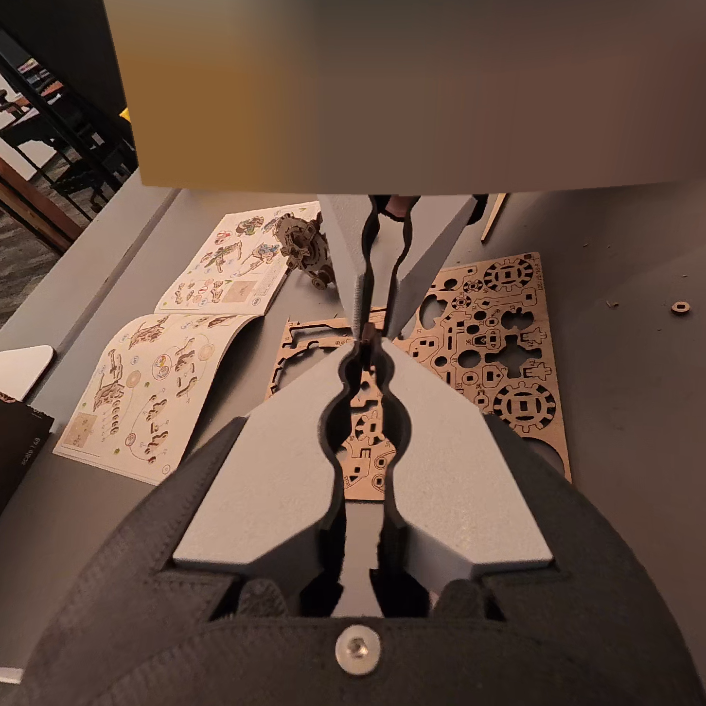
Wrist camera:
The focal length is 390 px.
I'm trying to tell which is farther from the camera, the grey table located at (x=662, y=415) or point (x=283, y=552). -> The grey table located at (x=662, y=415).
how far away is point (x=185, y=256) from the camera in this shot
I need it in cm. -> ~45.5 cm.
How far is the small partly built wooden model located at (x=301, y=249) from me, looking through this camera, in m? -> ~0.299 m.
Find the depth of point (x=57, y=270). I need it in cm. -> ~58.2 cm.
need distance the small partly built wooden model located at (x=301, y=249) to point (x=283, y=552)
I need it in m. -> ~0.260 m.
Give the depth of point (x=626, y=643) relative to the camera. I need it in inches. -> ~2.0 in.
